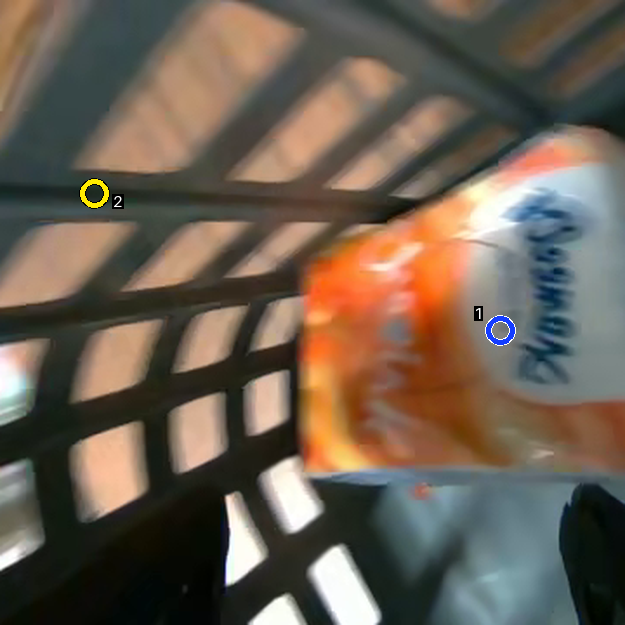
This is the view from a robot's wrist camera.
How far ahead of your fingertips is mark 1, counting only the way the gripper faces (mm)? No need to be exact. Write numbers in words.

Seven millimetres

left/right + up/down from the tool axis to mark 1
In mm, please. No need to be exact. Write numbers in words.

Eighteen millimetres right; thirty-one millimetres up

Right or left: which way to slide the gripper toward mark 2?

Left

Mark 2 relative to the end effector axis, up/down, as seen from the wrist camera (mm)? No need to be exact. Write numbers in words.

Fifty-four millimetres up

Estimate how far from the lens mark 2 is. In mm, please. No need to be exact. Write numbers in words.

Seventy-three millimetres

